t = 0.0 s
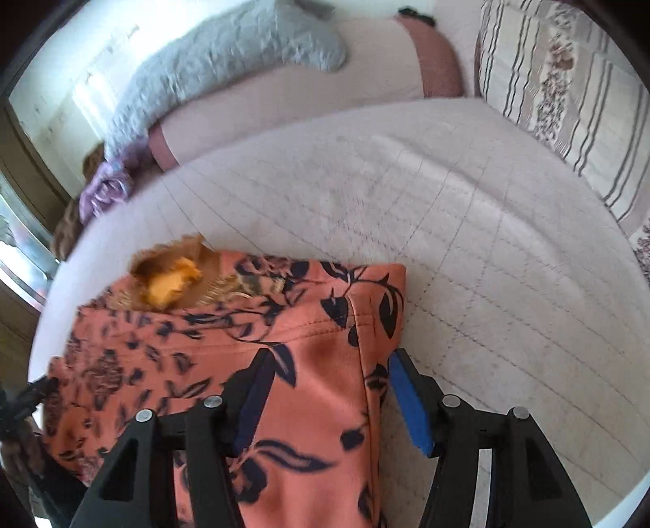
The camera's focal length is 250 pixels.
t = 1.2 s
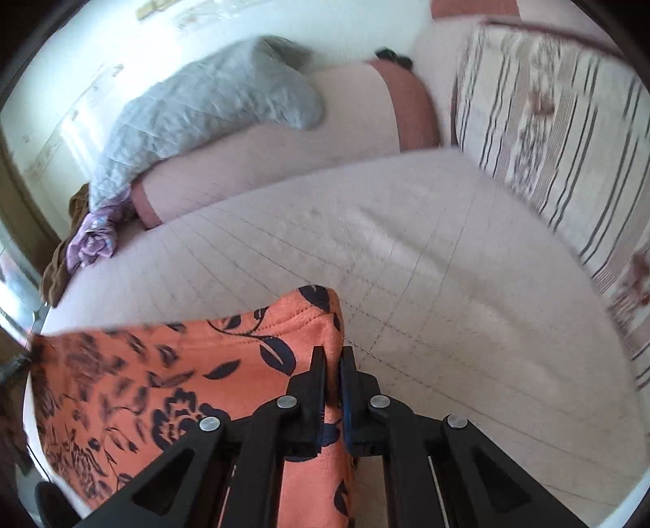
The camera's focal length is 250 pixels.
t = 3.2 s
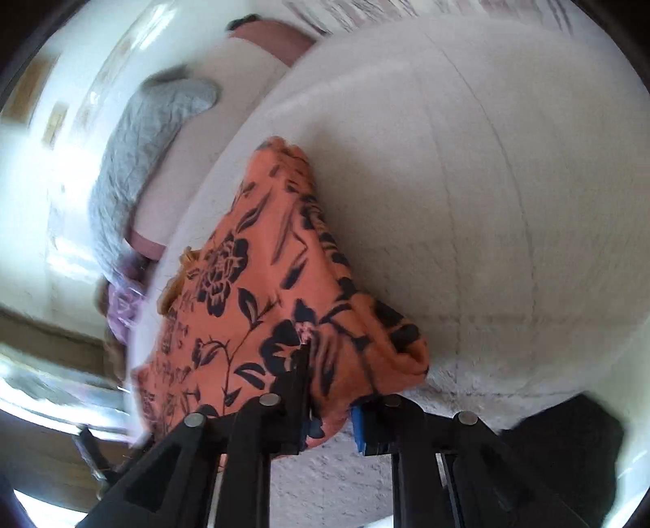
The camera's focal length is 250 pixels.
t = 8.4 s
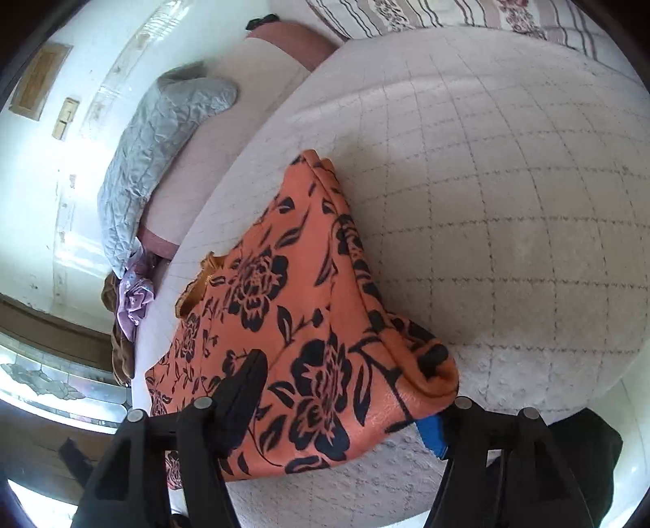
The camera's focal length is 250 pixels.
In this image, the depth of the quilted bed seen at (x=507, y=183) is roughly 0.118 meters.
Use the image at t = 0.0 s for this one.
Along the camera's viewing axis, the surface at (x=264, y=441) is 0.124 meters out.
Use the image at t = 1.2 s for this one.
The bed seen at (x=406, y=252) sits 0.291 meters from the camera.
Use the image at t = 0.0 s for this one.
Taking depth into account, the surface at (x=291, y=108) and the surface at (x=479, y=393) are 0.534 meters apart.
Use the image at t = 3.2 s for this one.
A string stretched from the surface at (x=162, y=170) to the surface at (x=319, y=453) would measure 0.670 meters.
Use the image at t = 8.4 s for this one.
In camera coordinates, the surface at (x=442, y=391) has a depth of 0.069 meters.
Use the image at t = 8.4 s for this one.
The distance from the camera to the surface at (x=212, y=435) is 0.063 meters.
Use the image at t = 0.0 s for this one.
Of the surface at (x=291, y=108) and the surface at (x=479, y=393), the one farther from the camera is the surface at (x=291, y=108).
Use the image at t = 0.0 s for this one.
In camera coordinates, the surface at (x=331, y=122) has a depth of 0.374 meters.
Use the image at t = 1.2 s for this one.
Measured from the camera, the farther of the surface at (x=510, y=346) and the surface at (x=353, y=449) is the surface at (x=510, y=346).
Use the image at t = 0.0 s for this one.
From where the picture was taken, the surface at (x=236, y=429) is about 0.065 meters away.
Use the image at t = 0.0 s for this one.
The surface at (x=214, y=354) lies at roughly 0.172 meters from the camera.
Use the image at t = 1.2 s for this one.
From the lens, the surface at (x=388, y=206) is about 0.354 meters away.
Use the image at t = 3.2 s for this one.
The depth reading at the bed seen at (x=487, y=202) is 0.106 meters.
